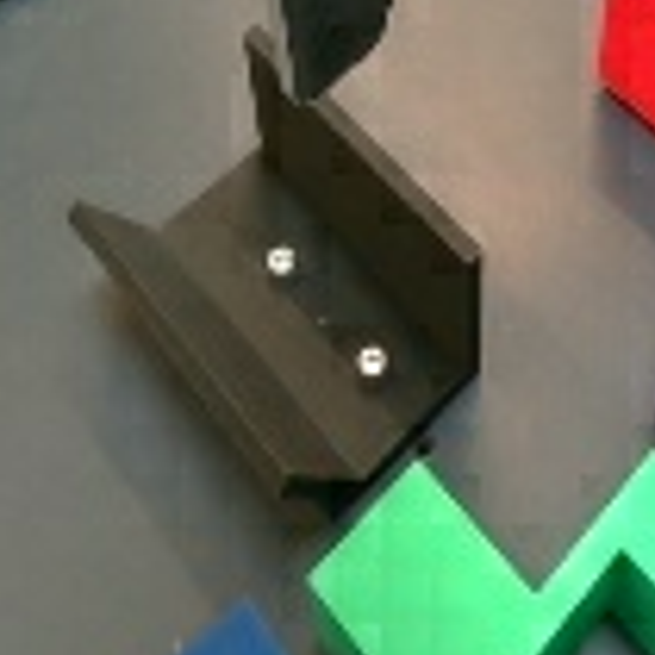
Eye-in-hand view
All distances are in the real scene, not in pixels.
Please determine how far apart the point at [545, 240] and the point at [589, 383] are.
~5.3 centimeters
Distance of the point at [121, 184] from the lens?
~41.1 centimeters
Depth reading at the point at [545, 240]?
~37.4 centimeters
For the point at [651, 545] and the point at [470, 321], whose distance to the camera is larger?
The point at [470, 321]
